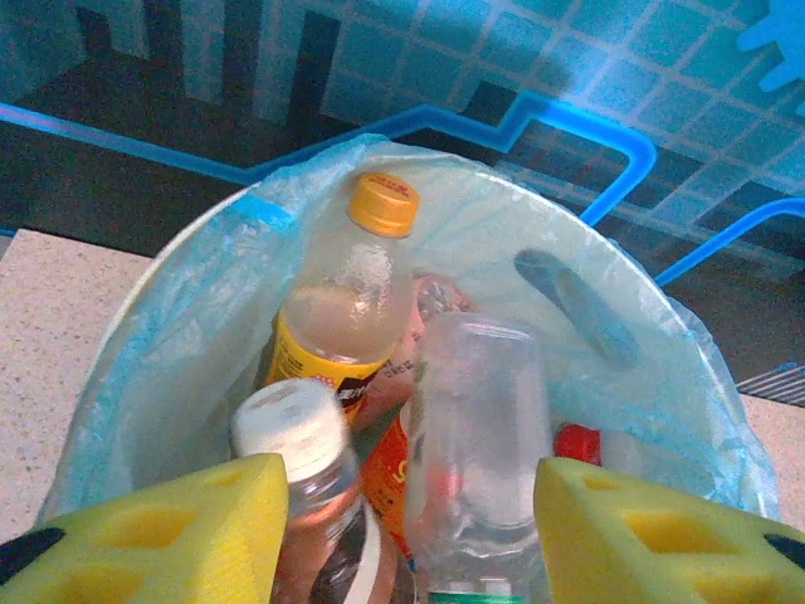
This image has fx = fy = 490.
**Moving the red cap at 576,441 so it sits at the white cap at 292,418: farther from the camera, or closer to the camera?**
Closer

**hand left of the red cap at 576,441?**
Yes

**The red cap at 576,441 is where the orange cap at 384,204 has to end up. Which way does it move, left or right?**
Right

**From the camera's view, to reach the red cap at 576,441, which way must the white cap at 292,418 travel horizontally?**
Right

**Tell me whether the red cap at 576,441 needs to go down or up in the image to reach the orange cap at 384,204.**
Up

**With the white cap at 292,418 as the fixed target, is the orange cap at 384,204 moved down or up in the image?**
Down

